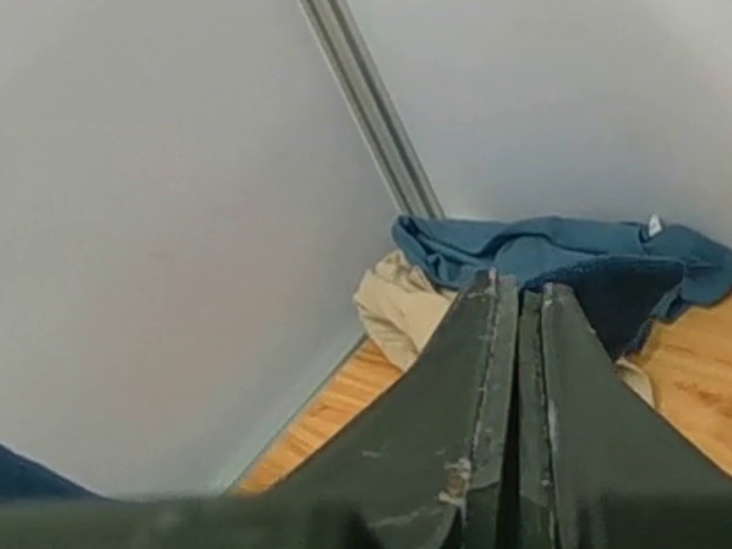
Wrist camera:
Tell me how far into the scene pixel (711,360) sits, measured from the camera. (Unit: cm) roughly 96.6 centimetres
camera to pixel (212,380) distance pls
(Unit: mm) roughly 1155 millimetres
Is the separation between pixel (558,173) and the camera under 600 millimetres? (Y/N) N
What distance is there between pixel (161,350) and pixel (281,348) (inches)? roughly 5.6 inches
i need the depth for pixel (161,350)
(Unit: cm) roughly 111.0 centimetres
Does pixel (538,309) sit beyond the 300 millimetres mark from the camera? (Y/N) N
